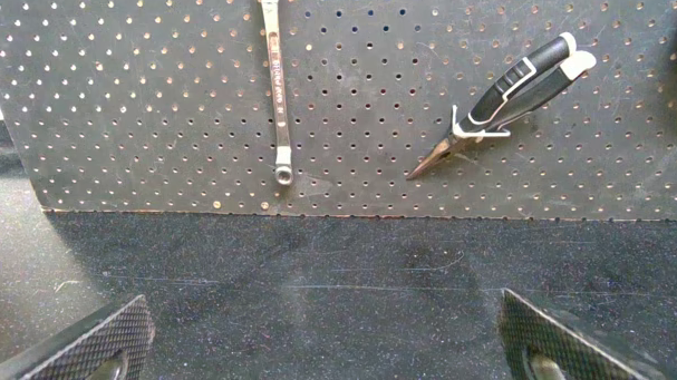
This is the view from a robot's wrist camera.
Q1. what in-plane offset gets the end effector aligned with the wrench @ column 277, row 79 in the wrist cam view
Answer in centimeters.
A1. left 5.1 cm and up 1.1 cm

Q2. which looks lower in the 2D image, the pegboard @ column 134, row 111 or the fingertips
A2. the fingertips

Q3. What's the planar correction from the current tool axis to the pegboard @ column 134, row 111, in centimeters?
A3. left 19.4 cm and down 2.3 cm

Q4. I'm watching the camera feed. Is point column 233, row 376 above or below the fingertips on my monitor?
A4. below

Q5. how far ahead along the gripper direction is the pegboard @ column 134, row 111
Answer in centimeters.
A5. 26.2 cm

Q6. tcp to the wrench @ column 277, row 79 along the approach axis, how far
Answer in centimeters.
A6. 25.3 cm

